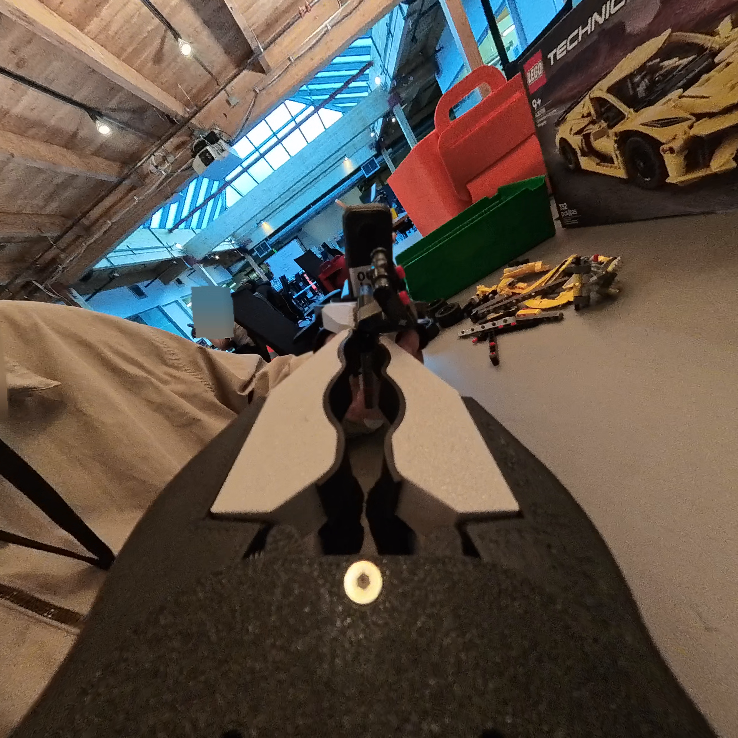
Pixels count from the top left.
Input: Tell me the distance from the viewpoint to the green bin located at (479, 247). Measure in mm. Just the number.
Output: 570
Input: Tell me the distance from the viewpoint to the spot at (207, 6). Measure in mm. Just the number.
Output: 3136
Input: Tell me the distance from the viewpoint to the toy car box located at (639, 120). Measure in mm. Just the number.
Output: 362
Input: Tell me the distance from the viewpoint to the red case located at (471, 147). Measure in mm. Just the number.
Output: 686
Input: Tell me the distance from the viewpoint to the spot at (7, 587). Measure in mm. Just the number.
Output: 219
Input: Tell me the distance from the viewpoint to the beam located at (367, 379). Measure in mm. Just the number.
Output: 146
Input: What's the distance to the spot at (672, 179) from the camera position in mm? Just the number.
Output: 365
